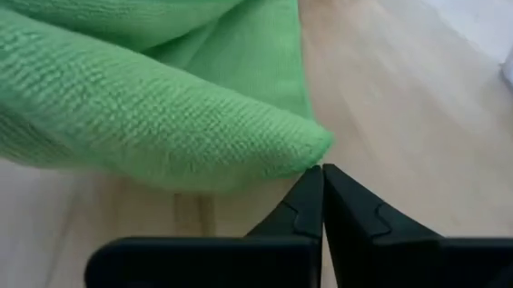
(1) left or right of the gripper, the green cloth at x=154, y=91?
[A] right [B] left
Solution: B
